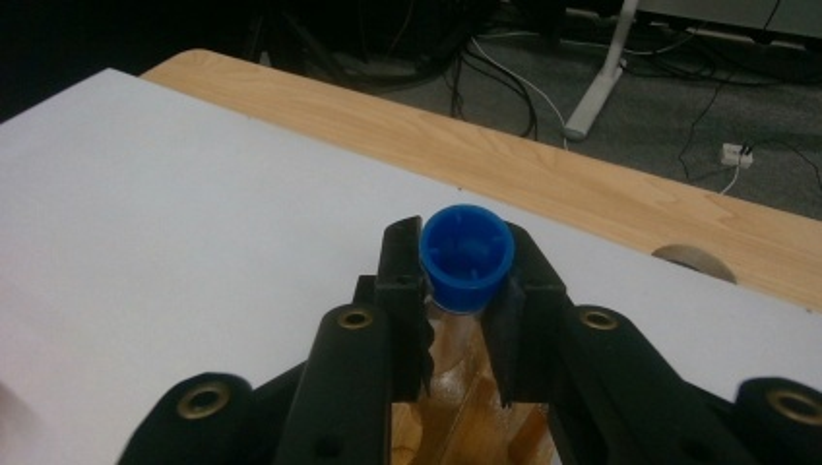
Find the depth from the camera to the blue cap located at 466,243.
87 millimeters.

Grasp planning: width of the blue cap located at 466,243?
17 millimeters.

